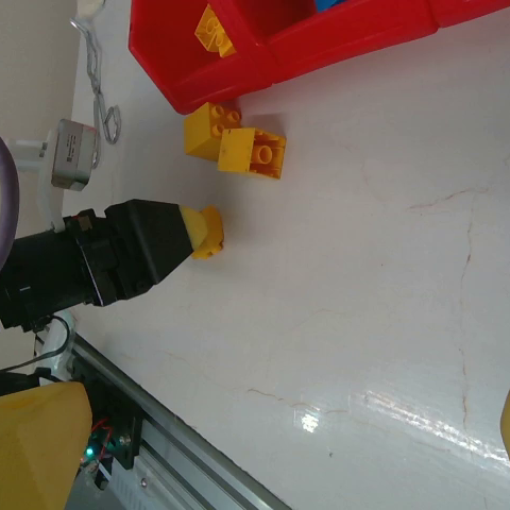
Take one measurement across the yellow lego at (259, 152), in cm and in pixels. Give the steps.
Actual span ≈ 4.7 cm
Edges: (221, 147), (283, 156)
Apparent span = sqrt((283 - 221)^2 + (156 - 147)^2) = 63 px
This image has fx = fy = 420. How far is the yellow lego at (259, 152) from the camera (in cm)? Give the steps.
Distance from the camera = focal length * actual span / apparent span = 420 * 4.7 / 63 = 31.3 cm
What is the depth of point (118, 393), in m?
0.480
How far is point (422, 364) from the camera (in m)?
0.228
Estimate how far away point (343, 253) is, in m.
0.269
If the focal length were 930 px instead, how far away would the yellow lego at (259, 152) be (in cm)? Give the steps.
Distance from the camera = focal length * actual span / apparent span = 930 * 4.7 / 63 = 69.4 cm
